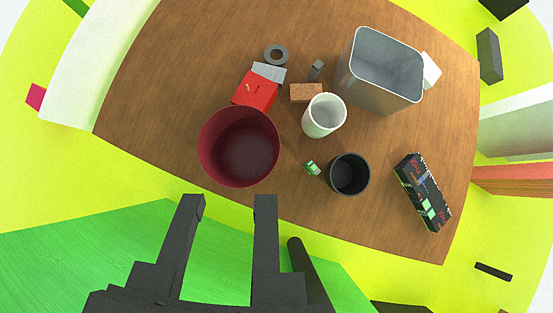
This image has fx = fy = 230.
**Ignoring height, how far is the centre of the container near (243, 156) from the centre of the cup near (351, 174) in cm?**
21.3

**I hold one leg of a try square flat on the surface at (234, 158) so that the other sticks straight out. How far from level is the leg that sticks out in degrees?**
90

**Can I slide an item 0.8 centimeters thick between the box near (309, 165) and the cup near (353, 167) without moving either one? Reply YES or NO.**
YES

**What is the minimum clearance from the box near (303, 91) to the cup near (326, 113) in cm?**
1.5

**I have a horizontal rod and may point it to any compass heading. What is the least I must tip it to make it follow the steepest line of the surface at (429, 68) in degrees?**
0

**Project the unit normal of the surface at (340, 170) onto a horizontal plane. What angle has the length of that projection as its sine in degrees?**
0

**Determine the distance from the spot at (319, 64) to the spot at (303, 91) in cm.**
7.3

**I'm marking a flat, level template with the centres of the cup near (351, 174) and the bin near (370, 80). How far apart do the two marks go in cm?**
23.8

